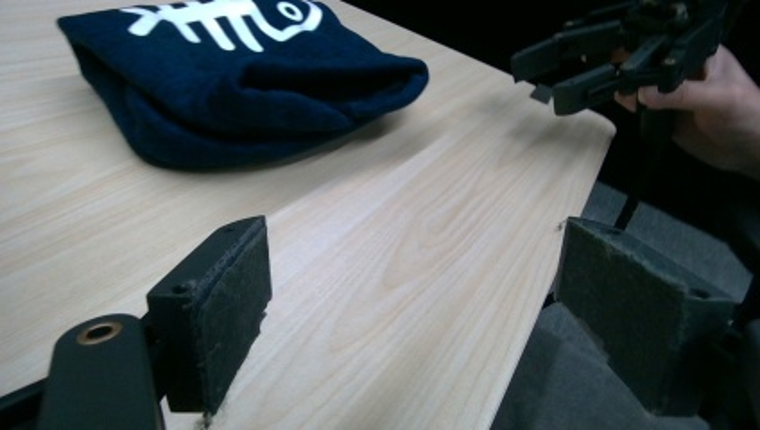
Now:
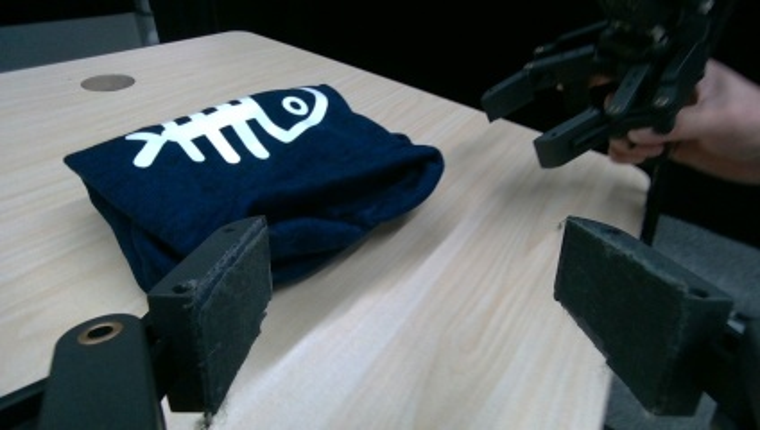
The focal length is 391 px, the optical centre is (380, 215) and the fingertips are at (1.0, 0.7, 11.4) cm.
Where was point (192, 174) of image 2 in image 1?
[187, 51]
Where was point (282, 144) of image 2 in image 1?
[275, 42]
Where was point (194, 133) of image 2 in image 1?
[190, 18]
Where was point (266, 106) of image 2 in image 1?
[262, 7]
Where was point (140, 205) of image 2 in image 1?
[136, 64]
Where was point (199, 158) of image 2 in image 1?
[194, 40]
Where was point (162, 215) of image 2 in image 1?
[158, 76]
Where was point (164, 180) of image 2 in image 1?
[159, 49]
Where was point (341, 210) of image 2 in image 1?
[329, 99]
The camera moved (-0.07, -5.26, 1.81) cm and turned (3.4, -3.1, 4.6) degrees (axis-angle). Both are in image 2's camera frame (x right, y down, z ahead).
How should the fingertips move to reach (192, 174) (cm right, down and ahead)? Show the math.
Match in image 1: (187, 51)
Lens distortion: small
Corrected for the turn = (187, 51) rotated by (-3.4, 3.1, -4.6) degrees = (205, 96)
Parallax in y = 96 - 174 = -78 px
Pixels from centre = 96 - 215 = -119 px
Depth = (focal length * move down - pixels from centre * move ahead) / parallax = (391 * (-5.26) - (-119) * 1.81) / (-78) = (-2056.66 - (-215.39)) / (-78) = -1841.27 / (-78) = 23.6 cm
Right of the camera = (x - centre x) * depth / focal length = (192 - 380) * 23.6 / 391 = -11.3 cm
Down from the camera = (y - centre y) * depth / focal length = (174 - 215) * 23.6 / 391 = -2.5 cm
From the fingertips = (right, down, depth) - fingertips = (-11.3, -2.5, 23.6) - (1.0, 0.7, 11.4) = (-12.3, -3.2, 12.2) cm
Between the fingers? no
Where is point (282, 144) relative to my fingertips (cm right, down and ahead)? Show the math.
Match in image 1: (275, 42)
Lens distortion: small
Corrected for the turn = (275, 42) rotated by (-3.4, 3.1, -4.6) degrees = (287, 79)
Parallax in y = 79 - 144 = -65 px
Pixels from centre = 79 - 215 = -136 px
Depth = (focal length * move down - pixels from centre * move ahead) / parallax = (391 * (-5.26) - (-136) * 1.81) / (-65) = (-2056.66 - (-246.16)) / (-65) = -1810.5 / (-65) = 27.9 cm
Right of the camera = (x - centre x) * depth / focal length = (282 - 380) * 27.9 / 391 = -7.0 cm
Down from the camera = (y - centre y) * depth / focal length = (144 - 215) * 27.9 / 391 = -5.1 cm
From the fingertips = (right, down, depth) - fingertips = (-7.0, -5.1, 27.9) - (1.0, 0.7, 11.4) = (-8.0, -5.8, 16.5) cm
Between the fingers? no
